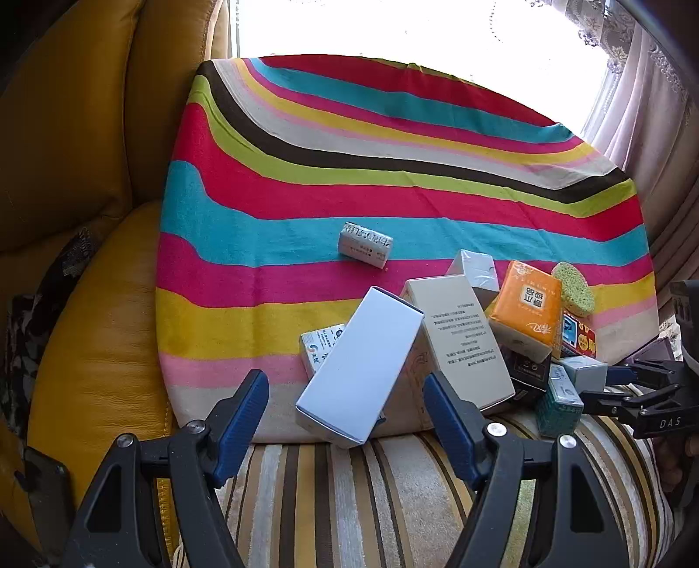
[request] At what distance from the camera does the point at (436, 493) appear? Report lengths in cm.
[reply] 11.0 centimetres.
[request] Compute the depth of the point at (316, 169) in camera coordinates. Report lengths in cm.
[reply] 31.9 centimetres, roughly.
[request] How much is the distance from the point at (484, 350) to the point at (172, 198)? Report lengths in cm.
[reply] Close to 24.7 centimetres.
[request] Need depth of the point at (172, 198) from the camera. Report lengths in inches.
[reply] Approximately 6.6 inches.
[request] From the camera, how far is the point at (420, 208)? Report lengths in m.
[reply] I'd estimate 0.297 metres.
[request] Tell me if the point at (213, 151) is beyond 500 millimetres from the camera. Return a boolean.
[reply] false
